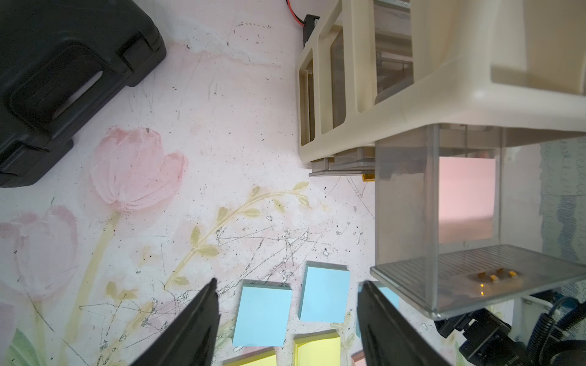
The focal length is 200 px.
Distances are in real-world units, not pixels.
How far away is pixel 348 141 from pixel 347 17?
0.103m

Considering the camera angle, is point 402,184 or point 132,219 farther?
point 132,219

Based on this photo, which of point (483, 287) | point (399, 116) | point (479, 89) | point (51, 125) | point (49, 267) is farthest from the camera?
point (49, 267)

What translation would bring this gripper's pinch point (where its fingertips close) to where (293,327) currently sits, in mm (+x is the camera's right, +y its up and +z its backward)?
(7, -167, -226)

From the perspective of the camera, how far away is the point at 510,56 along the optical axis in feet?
0.442

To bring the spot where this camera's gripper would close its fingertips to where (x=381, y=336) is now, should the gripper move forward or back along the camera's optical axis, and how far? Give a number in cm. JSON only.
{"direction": "back", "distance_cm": 2.0}

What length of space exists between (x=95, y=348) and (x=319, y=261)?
0.310 meters

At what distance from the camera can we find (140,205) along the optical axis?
0.902ft

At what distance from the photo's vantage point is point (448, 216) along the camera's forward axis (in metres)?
0.192

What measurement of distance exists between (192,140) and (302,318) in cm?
30.1

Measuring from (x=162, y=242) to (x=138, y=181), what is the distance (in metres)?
0.083

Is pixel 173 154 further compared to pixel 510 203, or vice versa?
pixel 173 154

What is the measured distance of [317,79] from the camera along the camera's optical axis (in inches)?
9.90

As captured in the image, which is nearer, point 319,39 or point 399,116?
point 399,116

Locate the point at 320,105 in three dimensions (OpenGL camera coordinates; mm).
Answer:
(37, 83, -247)

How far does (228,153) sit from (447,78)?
0.876 ft

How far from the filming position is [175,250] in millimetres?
283

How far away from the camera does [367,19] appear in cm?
18.3

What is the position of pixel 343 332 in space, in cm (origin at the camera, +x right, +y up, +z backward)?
(9.2, -24.2, -34.5)

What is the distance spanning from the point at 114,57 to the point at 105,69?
23 millimetres

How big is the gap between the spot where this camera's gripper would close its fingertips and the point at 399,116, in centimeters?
11.8

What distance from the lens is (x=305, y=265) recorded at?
33.2cm

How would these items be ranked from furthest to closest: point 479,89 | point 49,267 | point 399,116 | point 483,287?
point 49,267 > point 483,287 > point 399,116 > point 479,89

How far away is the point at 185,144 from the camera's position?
29.3 cm

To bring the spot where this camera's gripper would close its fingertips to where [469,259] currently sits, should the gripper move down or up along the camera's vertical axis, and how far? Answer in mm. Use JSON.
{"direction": "down", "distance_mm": 22}

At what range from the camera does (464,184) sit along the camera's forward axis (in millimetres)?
198

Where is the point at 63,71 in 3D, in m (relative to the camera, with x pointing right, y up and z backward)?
(-0.248, 0.110, -0.225)
